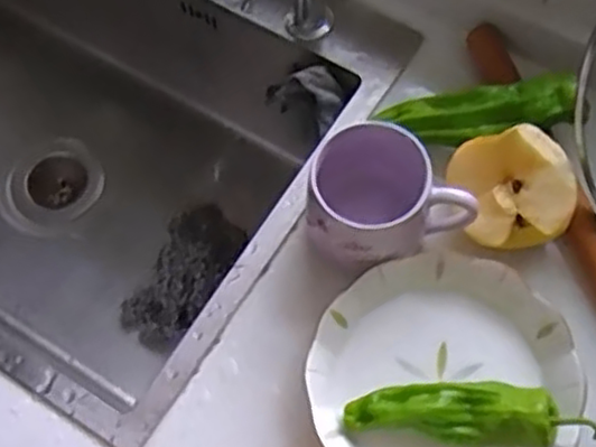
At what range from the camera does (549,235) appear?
1.882ft

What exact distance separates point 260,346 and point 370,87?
246 mm

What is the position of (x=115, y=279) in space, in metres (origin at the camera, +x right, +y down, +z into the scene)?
(-0.198, 0.061, 0.841)

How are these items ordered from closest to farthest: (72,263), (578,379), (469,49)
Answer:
(578,379) → (469,49) → (72,263)

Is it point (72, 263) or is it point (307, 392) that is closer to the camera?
point (307, 392)

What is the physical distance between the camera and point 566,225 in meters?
0.582

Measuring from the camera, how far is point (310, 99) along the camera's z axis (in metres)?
0.701

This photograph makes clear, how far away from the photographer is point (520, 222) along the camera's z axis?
0.582 meters

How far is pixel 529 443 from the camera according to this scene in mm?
526

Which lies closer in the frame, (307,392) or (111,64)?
(307,392)

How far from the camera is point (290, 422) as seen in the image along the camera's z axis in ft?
1.857

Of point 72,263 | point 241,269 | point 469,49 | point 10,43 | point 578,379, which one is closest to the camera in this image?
point 578,379

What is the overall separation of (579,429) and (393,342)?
0.143m

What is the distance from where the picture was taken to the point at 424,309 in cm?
59.5

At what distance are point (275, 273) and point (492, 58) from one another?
27.5cm

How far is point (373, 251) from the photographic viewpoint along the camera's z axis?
1.904 feet

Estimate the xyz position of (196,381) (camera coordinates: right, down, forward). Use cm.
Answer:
(-7.7, 12.1, 58.7)

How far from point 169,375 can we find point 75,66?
1.836ft

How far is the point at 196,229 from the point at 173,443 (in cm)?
28.6

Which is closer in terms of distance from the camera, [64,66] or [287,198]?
[287,198]

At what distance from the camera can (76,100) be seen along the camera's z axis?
3.298ft

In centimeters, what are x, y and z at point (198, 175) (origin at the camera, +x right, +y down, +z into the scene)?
(-15.3, -7.4, 120.1)

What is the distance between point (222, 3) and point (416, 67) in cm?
18.7
